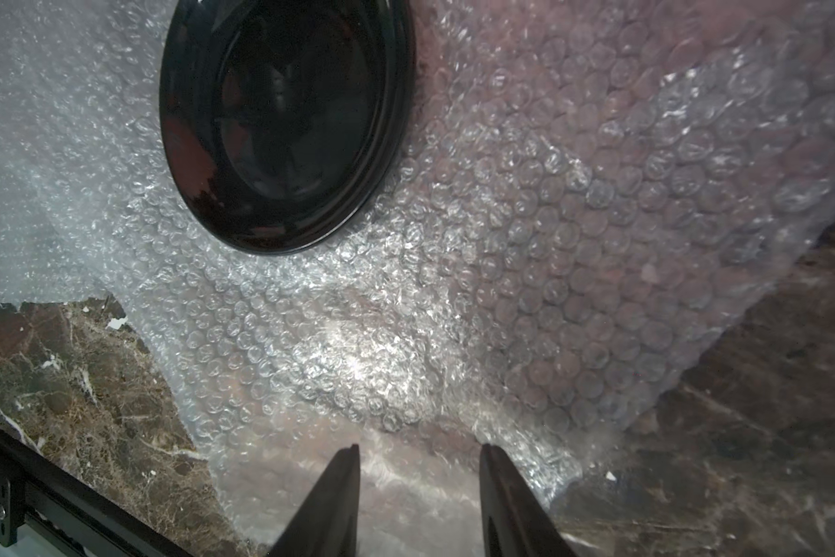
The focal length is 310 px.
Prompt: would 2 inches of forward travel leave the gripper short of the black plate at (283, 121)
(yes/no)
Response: yes

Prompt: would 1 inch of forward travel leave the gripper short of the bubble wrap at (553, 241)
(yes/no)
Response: yes

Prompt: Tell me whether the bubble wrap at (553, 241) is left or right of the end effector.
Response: right

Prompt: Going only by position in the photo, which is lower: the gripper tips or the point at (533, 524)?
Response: the point at (533, 524)

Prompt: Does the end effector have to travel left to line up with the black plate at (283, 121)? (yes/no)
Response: yes

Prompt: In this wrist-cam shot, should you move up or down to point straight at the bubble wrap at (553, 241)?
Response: up

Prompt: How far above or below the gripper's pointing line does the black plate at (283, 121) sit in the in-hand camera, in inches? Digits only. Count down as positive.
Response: -3.4

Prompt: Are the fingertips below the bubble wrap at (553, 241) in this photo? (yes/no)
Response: yes

